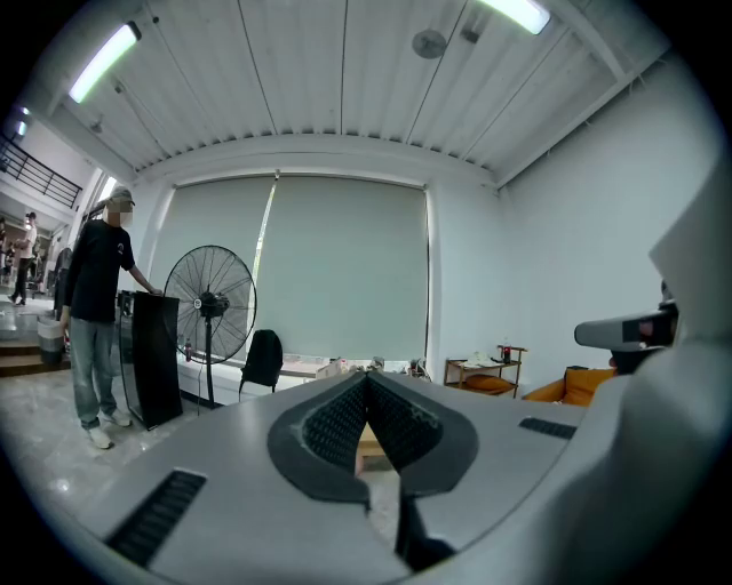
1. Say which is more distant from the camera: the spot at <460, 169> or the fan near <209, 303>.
It's the spot at <460, 169>.
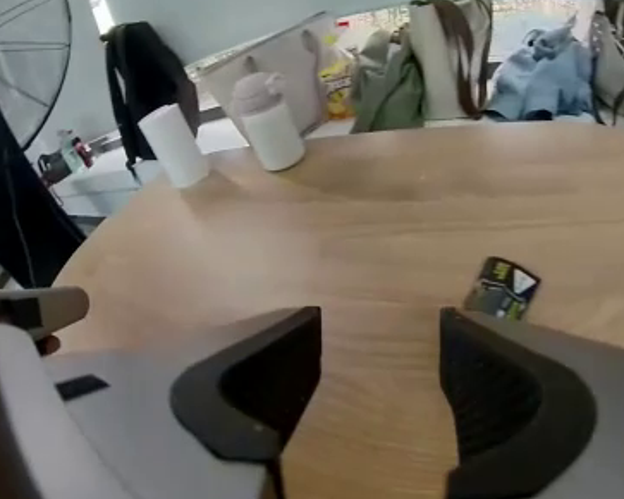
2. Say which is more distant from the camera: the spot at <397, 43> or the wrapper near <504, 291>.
It's the spot at <397, 43>.
